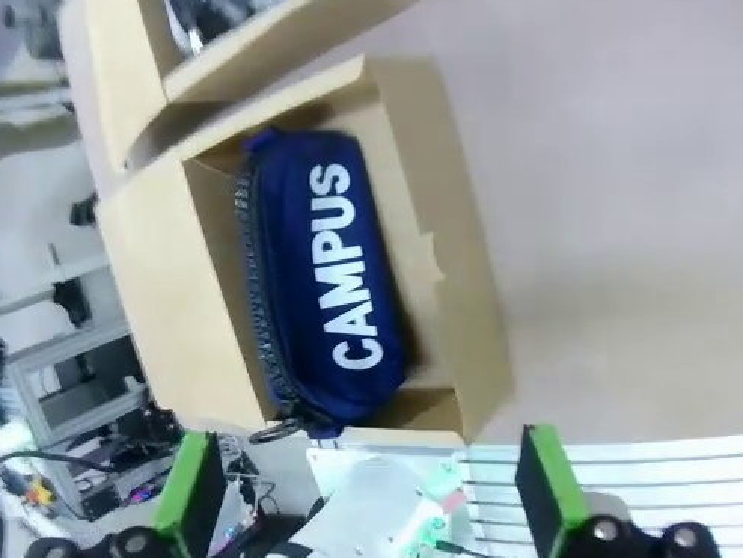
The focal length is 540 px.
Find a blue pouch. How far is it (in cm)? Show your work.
Position in the image: (317, 269)
Edge pixels: (310, 132), (332, 435)
Span in pixels = √((332 − 310)² + (435 − 132)²) = 304 px
Actual span ≈ 21.3 cm
Depth = focal length × actual span ÷ span in pixels = 540 × 21.3 ÷ 304 = 37.8 cm
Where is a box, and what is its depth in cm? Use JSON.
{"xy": [169, 226], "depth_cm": 43.4}
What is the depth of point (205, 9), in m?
0.339
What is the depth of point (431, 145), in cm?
31.9
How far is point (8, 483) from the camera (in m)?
1.930
